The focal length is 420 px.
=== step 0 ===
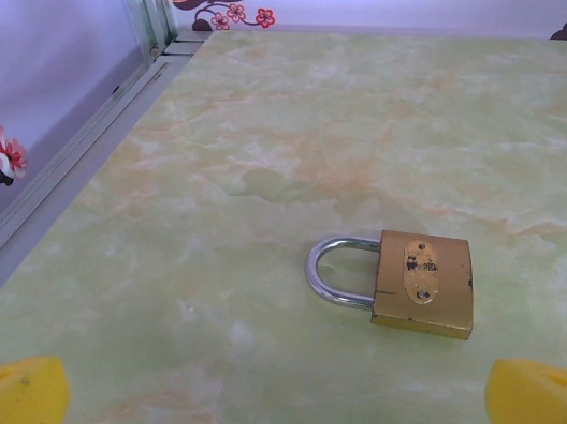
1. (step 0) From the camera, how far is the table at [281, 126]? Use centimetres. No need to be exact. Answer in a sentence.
That's 30 centimetres.
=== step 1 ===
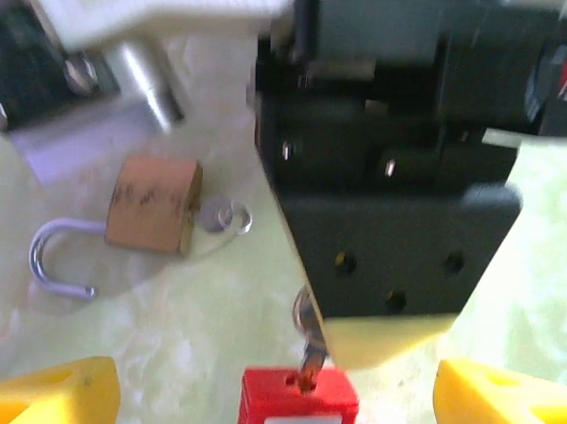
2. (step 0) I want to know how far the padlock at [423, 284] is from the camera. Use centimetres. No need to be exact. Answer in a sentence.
The padlock at [423, 284] sits about 18 centimetres away.
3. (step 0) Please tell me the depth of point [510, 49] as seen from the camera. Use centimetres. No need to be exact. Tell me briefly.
Around 35 centimetres.
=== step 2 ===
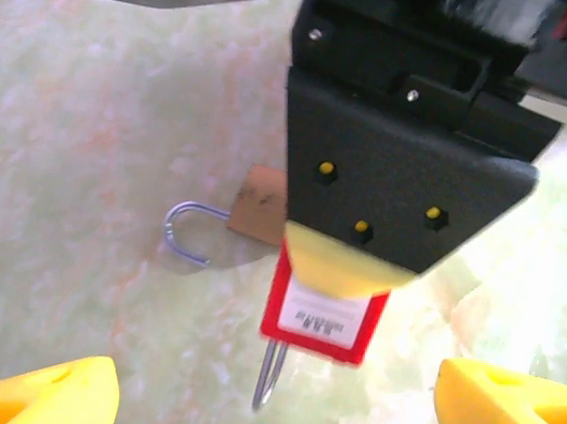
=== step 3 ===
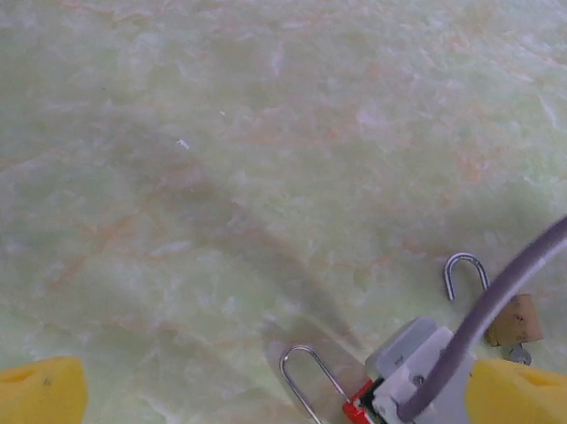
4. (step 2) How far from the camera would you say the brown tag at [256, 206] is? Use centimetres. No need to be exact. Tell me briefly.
Looks like 27 centimetres.
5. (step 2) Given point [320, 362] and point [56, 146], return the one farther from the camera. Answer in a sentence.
I'd go with point [56, 146].
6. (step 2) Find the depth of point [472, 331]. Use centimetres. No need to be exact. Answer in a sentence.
It's about 24 centimetres away.
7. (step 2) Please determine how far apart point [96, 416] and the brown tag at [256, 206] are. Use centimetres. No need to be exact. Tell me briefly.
~19 centimetres
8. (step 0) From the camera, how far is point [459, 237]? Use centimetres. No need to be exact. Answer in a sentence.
It's 22 centimetres away.
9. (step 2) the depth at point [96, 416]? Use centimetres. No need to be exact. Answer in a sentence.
Its depth is about 8 centimetres.
